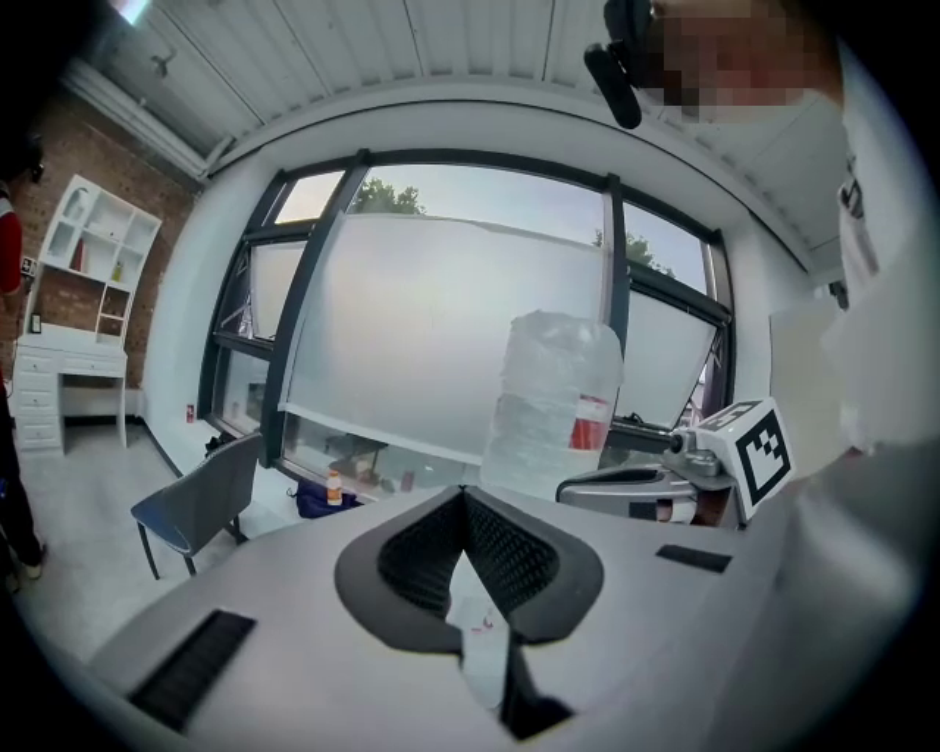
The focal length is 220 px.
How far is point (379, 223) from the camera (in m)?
1.129
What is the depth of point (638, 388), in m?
0.997
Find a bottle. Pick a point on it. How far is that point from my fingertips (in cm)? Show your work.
Where the fingertips would meet: at (481, 476), depth ≈ 11.0 cm
Bottle: at (557, 406), depth ≈ 37.6 cm
Forward = object depth - fingertip depth = 37.6 - 11.0 = 26.6 cm
Right of the fingertips ≈ 15.4 cm
Down from the fingertips ≈ 0.2 cm
Distance = sqrt(forward^2 + right^2 + down^2) = sqrt(26.6^2 + 15.4^2 + 0.2^2) = 30.7 cm
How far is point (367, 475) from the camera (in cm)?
109.3
